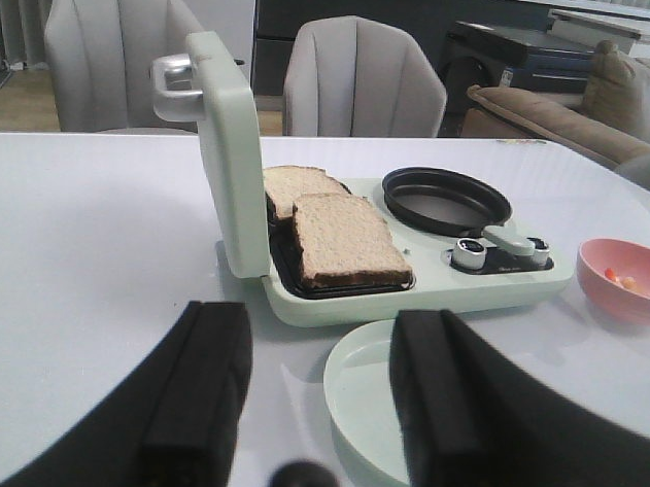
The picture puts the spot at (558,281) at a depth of 548 mm.
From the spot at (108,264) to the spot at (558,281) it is 487 mm.
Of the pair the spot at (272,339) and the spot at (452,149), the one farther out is the spot at (452,149).
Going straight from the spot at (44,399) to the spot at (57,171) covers 426 mm.
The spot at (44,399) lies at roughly 401 mm from the camera.
